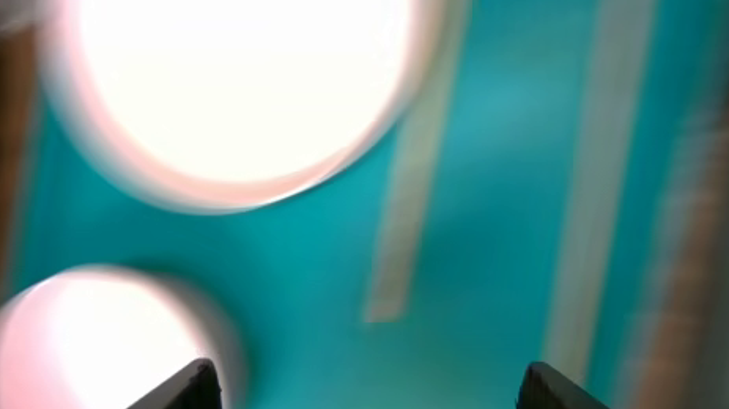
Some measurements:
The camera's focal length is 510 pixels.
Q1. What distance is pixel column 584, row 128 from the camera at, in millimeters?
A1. 225 millimeters

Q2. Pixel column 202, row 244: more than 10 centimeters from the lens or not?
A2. yes

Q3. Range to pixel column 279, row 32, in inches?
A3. 9.7 inches

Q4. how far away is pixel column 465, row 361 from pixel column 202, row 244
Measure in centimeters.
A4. 14.3 centimeters

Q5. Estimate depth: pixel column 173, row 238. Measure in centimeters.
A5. 26.7 centimeters

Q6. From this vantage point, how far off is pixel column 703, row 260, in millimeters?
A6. 219 millimeters

